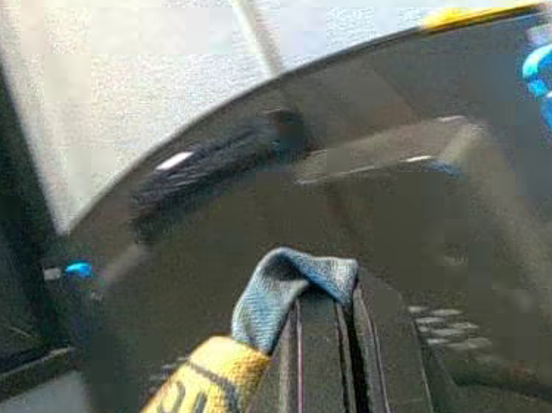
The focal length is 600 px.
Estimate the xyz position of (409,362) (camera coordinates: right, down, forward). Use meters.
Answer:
(0.018, 0.021, 0.080)

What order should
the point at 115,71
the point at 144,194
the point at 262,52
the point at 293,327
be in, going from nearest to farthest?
the point at 293,327 → the point at 144,194 → the point at 262,52 → the point at 115,71

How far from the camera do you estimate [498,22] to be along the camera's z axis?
26.2cm

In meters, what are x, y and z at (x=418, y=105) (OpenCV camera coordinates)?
(0.070, -0.050, 0.292)

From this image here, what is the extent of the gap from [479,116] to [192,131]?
211mm

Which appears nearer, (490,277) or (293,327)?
(293,327)

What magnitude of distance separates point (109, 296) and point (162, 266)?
7.3 cm

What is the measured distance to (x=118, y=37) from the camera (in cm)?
65.8

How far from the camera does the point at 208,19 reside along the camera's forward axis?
1.883ft

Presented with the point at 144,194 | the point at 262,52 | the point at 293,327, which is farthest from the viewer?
the point at 262,52

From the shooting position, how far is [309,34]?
510 mm

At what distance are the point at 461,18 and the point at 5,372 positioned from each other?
595 mm

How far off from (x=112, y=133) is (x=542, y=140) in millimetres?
532

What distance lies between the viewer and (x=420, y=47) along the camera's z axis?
0.288 metres

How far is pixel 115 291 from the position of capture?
0.479m

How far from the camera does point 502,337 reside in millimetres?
292

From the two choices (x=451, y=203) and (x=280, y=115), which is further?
(x=280, y=115)

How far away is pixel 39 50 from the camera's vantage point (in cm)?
74.5

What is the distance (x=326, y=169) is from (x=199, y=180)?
10.7 centimetres

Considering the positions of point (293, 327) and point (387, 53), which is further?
point (387, 53)

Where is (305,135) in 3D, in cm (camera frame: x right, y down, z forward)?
(1.7, -4.1, 34.5)

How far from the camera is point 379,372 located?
0.078 m

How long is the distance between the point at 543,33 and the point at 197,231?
0.251 metres
